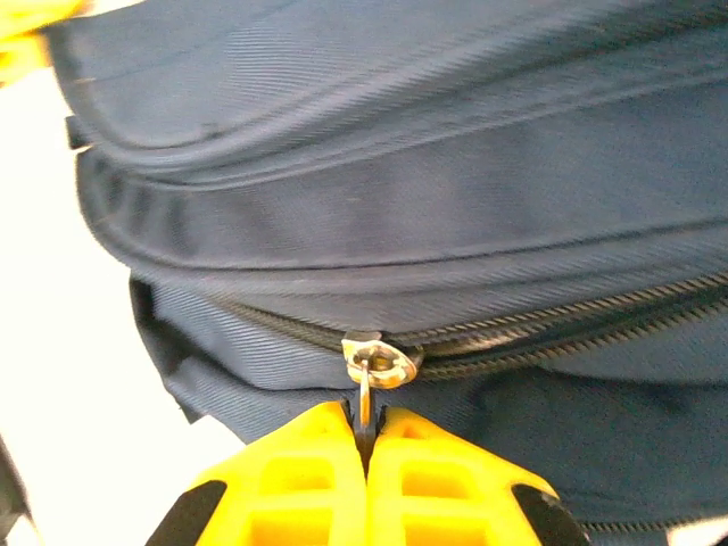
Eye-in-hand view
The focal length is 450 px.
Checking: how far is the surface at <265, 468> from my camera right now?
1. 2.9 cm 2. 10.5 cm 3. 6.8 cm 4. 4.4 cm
3
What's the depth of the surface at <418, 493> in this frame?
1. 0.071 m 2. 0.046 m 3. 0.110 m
1
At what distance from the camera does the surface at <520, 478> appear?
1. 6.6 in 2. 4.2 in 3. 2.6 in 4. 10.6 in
3
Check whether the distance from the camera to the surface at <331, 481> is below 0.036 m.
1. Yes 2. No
2
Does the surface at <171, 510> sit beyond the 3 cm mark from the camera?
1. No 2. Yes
2
